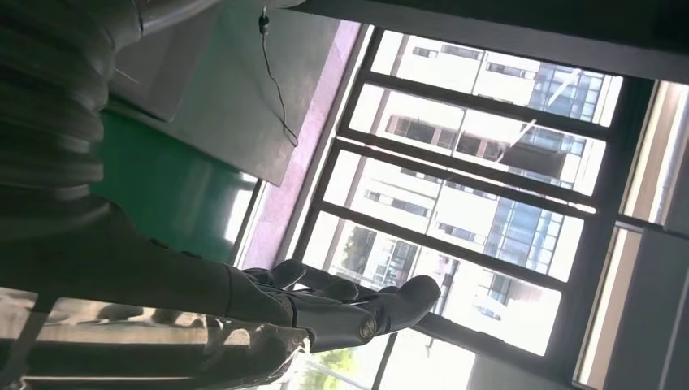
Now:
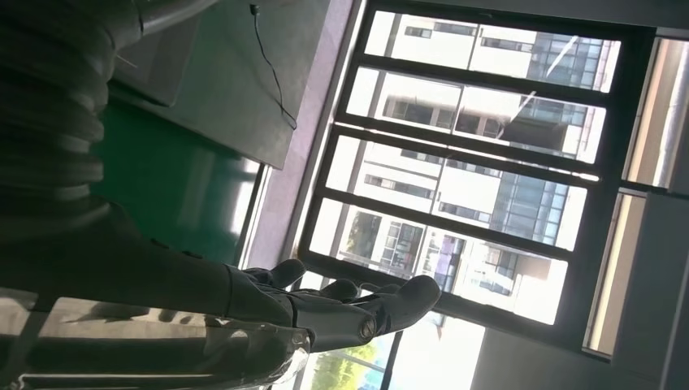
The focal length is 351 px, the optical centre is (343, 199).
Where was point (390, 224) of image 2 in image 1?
[385, 240]
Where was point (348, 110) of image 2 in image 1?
[351, 125]
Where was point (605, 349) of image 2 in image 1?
[595, 384]
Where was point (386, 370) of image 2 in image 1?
[372, 387]
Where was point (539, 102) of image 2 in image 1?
[540, 130]
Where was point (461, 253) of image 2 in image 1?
[454, 274]
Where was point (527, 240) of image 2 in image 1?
[521, 268]
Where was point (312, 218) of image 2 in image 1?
[307, 230]
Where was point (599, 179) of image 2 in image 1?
[596, 211]
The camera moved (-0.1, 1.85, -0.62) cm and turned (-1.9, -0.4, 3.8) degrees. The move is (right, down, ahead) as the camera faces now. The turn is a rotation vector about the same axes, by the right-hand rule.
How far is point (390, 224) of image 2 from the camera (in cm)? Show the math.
Same point in image 1: (385, 240)
Lens distortion: small
Without the rotation = (385, 240) rotated by (1.9, 0.4, -3.8) degrees = (390, 225)
Disparity in y = 225 - 224 = 1 px, too small to triangulate
Depth by eye ≈ 250.8 cm
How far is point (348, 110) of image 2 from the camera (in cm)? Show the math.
Same point in image 1: (351, 125)
Lens distortion: small
Without the rotation = (351, 125) rotated by (1.9, 0.4, -3.8) degrees = (348, 112)
Disparity in y = 112 - 110 = 2 px, too small to triangulate
Depth by eye ≈ 278.5 cm
